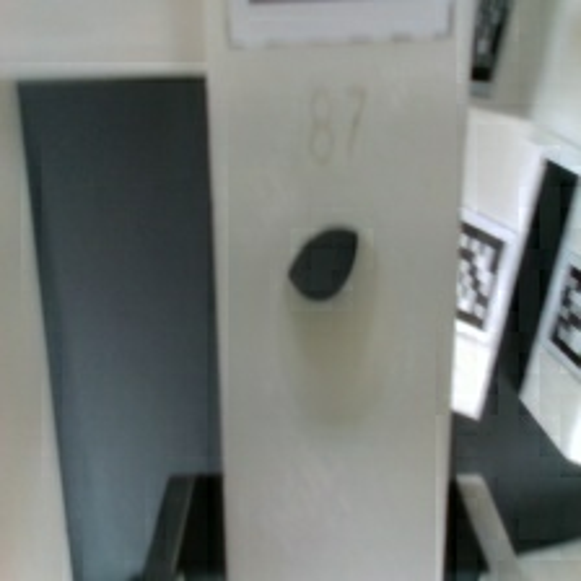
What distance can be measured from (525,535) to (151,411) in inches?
6.85

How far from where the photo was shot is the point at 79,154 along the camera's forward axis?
15.9 centimetres

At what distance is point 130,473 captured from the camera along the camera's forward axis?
182 mm

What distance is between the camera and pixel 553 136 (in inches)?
6.38

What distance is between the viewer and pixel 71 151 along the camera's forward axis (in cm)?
15.8

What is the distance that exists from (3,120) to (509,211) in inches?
7.50

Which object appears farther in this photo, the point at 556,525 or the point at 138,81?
the point at 556,525

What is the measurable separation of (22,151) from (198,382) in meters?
0.08

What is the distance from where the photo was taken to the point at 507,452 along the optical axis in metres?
0.18

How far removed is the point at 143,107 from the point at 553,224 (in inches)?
6.54

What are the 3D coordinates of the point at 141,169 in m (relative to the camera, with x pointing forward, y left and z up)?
(0.160, 0.060, 0.025)

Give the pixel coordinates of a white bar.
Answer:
(325, 338)

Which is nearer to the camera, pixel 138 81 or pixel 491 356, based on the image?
pixel 138 81

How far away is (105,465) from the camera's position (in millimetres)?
181

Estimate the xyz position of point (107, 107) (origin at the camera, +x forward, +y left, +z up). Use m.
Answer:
(0.157, 0.071, 0.038)

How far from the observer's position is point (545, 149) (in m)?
0.16

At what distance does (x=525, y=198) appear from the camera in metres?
0.17
